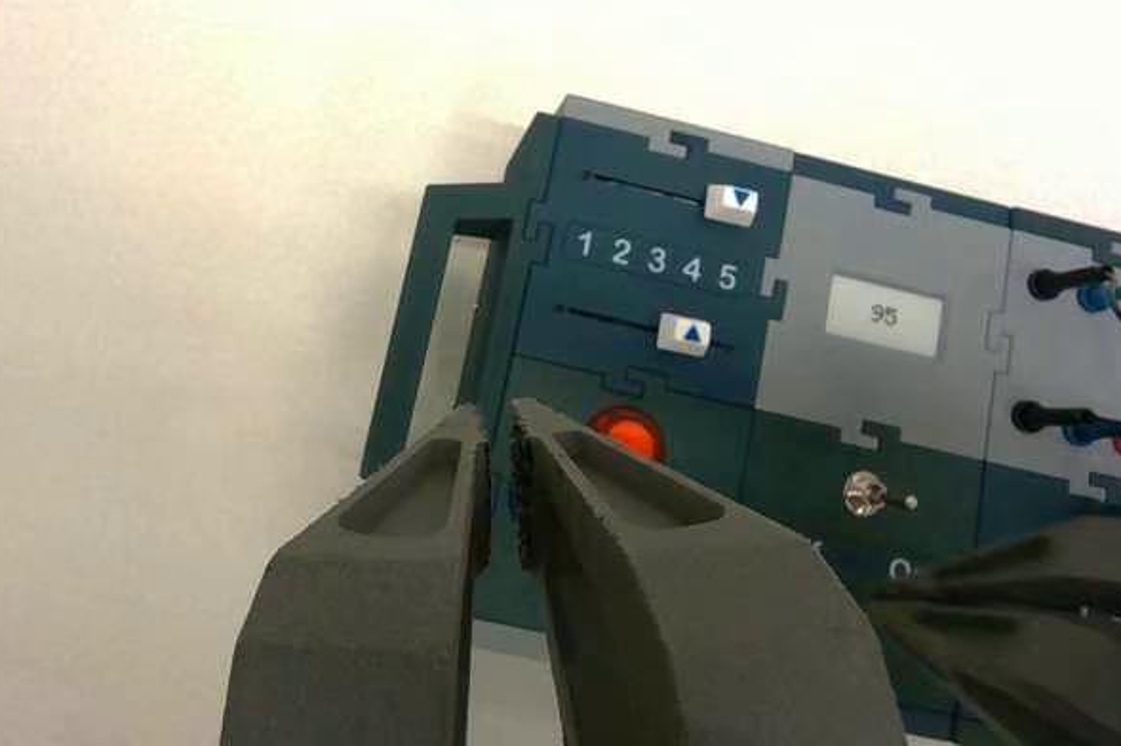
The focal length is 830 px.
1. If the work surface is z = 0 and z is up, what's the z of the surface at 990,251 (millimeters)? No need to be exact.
Its height is 83 mm.
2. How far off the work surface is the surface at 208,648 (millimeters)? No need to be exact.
Its height is 0 mm.
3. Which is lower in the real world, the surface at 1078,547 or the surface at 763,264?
It's the surface at 763,264.
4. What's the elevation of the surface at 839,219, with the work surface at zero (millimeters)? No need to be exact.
Its height is 84 mm.
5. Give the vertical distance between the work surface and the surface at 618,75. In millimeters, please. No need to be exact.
Its height is 0 mm.
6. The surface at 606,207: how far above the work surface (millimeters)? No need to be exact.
Its height is 85 mm.
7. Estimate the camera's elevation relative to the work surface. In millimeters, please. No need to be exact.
It's 403 mm up.
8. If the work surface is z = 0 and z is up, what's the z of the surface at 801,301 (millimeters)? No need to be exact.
Its height is 84 mm.
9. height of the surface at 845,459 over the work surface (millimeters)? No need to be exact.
Its height is 85 mm.
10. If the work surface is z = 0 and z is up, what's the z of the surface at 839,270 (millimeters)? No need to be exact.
Its height is 84 mm.
